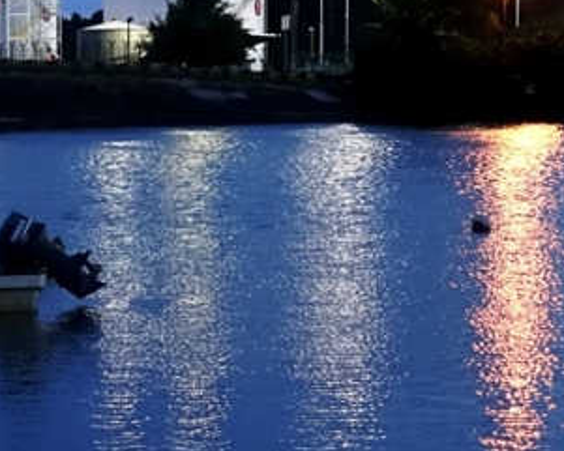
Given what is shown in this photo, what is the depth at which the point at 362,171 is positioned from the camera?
6534 cm

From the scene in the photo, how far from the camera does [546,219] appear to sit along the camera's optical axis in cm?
4648

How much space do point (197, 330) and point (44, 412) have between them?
21.4ft

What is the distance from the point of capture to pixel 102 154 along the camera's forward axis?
7393cm

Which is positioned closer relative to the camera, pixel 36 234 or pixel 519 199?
pixel 36 234

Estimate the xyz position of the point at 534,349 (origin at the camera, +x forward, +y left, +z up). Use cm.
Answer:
(2584, -364, -178)

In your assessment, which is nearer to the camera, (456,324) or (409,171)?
(456,324)

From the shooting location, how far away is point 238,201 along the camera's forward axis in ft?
168

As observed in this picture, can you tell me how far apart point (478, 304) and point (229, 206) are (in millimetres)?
19128

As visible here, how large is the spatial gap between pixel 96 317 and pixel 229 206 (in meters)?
21.2

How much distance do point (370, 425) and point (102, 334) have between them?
7249 millimetres

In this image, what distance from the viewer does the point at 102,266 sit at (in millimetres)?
32486

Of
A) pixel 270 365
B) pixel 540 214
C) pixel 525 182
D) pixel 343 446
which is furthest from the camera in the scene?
pixel 525 182

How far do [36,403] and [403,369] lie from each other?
211 inches

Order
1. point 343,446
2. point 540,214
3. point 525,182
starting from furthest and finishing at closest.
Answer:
point 525,182 > point 540,214 > point 343,446

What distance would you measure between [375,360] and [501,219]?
73.2ft

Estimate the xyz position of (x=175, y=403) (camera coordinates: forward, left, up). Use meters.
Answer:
(21.36, 1.29, -2.15)

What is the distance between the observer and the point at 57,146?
7939 centimetres

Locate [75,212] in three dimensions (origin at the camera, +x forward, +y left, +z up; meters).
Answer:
(46.60, 5.46, 0.34)

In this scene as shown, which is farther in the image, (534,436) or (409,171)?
(409,171)

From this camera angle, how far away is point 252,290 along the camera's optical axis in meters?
32.0

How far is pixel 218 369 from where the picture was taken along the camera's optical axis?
2369cm

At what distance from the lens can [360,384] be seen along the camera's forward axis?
2281cm
